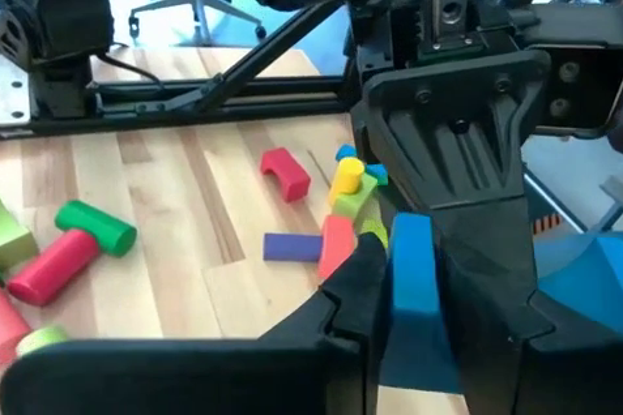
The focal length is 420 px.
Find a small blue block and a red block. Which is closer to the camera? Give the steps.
Small blue block: pixel (417, 363), depth ~ 9.5 cm
Red block: pixel (278, 165), depth ~ 49.0 cm
Compare the depths: 9.5 < 49.0
Answer: small blue block
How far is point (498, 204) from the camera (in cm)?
12.1
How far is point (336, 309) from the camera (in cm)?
6.7
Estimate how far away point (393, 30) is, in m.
0.142
